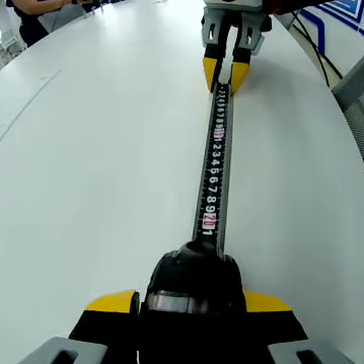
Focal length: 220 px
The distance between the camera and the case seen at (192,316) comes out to 7.3 centimeters.
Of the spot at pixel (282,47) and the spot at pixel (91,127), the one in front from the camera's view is the spot at pixel (91,127).
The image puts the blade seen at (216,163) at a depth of 21.5 centimeters.
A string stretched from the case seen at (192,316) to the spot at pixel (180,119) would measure 23.1 centimeters.
